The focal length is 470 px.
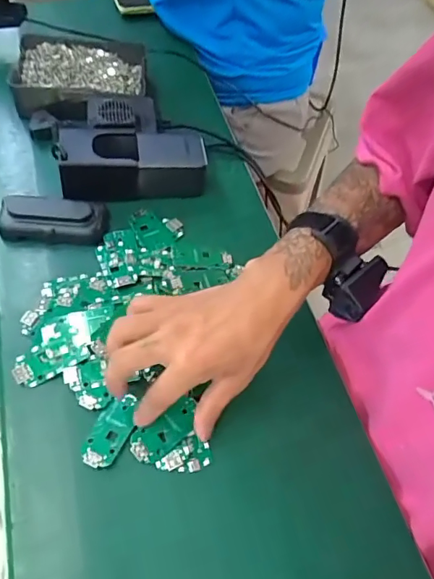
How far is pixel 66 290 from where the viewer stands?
0.459 m

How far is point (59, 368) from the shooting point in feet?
1.355

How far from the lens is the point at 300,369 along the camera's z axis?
447 mm

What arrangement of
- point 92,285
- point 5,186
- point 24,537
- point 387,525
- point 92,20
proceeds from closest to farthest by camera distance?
1. point 24,537
2. point 387,525
3. point 92,285
4. point 5,186
5. point 92,20

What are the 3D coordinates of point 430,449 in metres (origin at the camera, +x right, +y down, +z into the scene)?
(0.149, 0.112, 0.331)

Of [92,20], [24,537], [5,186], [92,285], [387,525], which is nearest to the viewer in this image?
[24,537]

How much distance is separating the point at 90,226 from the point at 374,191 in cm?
27.9

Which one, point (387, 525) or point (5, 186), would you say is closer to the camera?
point (387, 525)

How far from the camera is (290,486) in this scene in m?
0.412

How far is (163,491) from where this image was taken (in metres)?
0.402

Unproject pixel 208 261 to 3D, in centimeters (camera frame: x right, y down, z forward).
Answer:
(-0.9, -2.9, 49.0)

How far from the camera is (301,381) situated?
44.4 centimetres

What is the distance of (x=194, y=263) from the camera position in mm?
483

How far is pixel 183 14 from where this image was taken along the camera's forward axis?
70.5 cm

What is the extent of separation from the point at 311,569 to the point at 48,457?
0.228m

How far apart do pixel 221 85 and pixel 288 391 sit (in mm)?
508

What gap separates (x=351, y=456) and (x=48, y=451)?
25.7cm

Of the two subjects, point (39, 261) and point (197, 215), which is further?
point (197, 215)

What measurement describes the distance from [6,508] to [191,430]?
15.0cm

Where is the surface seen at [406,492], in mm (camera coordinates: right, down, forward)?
(152, 163, 380)

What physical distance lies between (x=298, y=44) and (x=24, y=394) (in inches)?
25.72

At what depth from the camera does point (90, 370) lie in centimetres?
41.3
